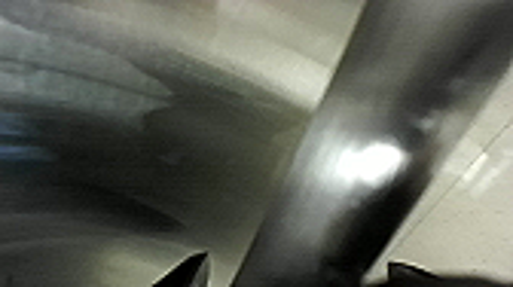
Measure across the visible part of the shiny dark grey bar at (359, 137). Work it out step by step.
Physical span: about 6.5 cm
Opposite edges: (314, 115), (430, 171)
Span in the image = sqrt((430 - 314)^2 + (171 - 115)^2) = 129 px
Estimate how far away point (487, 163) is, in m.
0.657
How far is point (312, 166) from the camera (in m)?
0.145
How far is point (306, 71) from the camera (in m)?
0.139
